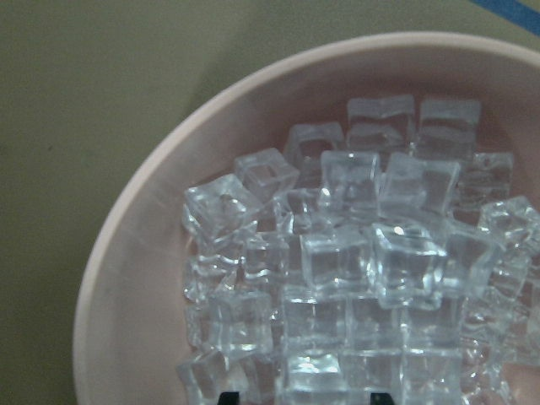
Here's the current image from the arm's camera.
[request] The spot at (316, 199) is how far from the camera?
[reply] about 15 centimeters
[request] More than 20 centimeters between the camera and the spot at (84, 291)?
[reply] no
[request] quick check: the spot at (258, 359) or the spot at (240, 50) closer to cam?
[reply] the spot at (258, 359)
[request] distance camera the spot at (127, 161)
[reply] about 20 centimeters
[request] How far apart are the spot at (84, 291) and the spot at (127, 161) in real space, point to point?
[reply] about 11 centimeters
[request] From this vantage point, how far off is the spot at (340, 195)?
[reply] about 15 centimeters
